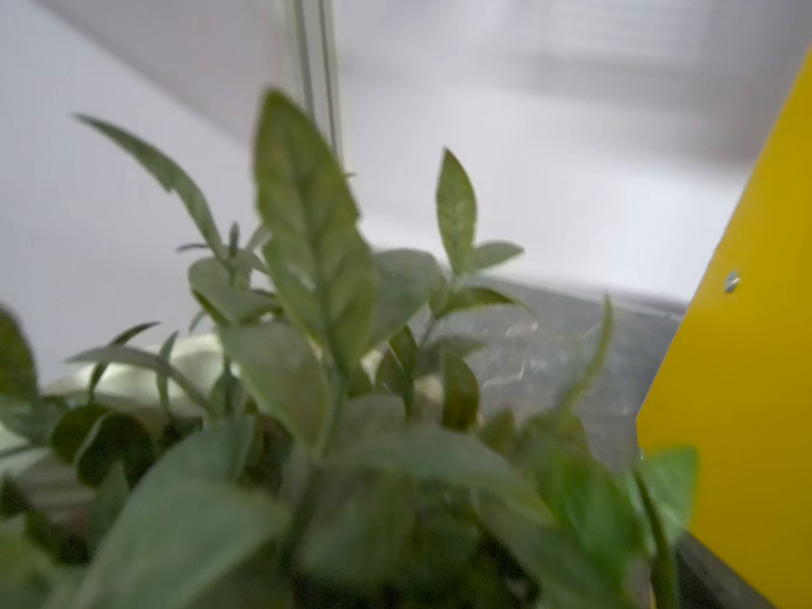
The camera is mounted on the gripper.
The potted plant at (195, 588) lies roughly 5.5 cm from the fingertips.
